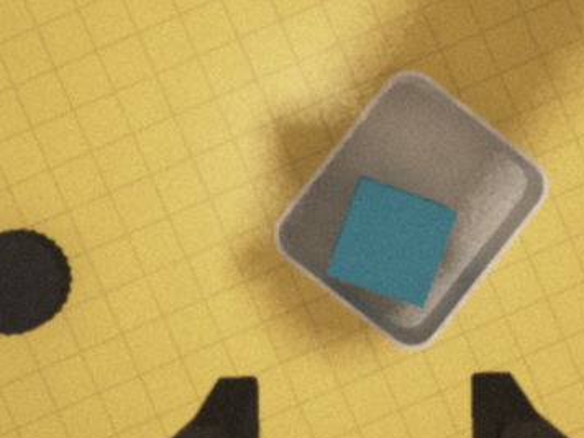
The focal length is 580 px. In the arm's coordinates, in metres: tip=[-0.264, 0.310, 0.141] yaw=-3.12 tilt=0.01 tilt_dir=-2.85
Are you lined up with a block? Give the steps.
Block: at (391, 241)
Spot straight below the gripper: (358, 256)
Error right in the image ≈ 0.017 m
Error up in the image ≈ 0.007 m
Image right, in the arm's axes = (cos(yaw), sin(yaw)) = (cos(-3.12), sin(-3.12)) = (-1.000, -0.022)
Image up, in the arm's axes = (-sin(yaw), cos(yaw)) = (0.022, -1.000)
Move = error right · image right + error up · image up = 0.017 · (-1.000, -0.022) + 0.007 · (0.022, -1.000) = (-0.017, -0.007) m
Goal = tip + move = (-0.264, 0.310) + (-0.017, -0.007) = (-0.281, 0.303) m
Length of the move = √((-0.017)² + (-0.007)²) = 0.018 m
Lined up (within 0.02 m)? 0.018 < 0.02, so yes
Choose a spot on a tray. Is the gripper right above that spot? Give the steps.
Tray: at (427, 164)
Spot straight below the gripper: (358, 256)
Error right in the image ≈ 0.042 m
Error up in the image ≈ 0.043 m
Image right, in the arm's axes = (cos(yaw), sin(yaw)) = (cos(-3.12), sin(-3.12)) = (-1.000, -0.022)
Image up, in the arm's axes = (-sin(yaw), cos(yaw)) = (0.022, -1.000)
Move = error right · image right + error up · image up = 0.042 · (-1.000, -0.022) + 0.043 · (0.022, -1.000) = (-0.041, -0.044) m
Goal = tip + move = (-0.264, 0.310) + (-0.041, -0.044) = (-0.305, 0.266) m
Length of the move = √((-0.041)² + (-0.044)²) = 0.060 m
Lined up (within 0.02 m)? 0.060 ≥ 0.02, so no
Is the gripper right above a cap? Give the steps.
Cap: at (13, 281)
Spot straight below the gripper: (358, 256)
Error right in the image ≈ -0.193 m
Error up in the image ≈ -0.018 m
Image right, in the arm's axes = (cos(yaw), sin(yaw)) = (cos(-3.12), sin(-3.12)) = (-1.000, -0.022)
Image up, in the arm's axes = (-sin(yaw), cos(yaw)) = (0.022, -1.000)
Move = error right · image right + error up · image up = -0.193 · (-1.000, -0.022) + (-0.018) · (0.022, -1.000) = (0.193, 0.022) m
Goal = tip + move = (-0.264, 0.310) + (0.193, 0.022) = (-0.071, 0.332) m
Length of the move = √(0.193² + 0.022²) = 0.194 m
Lined up (within 0.02 m)? 0.194 ≥ 0.02, so no
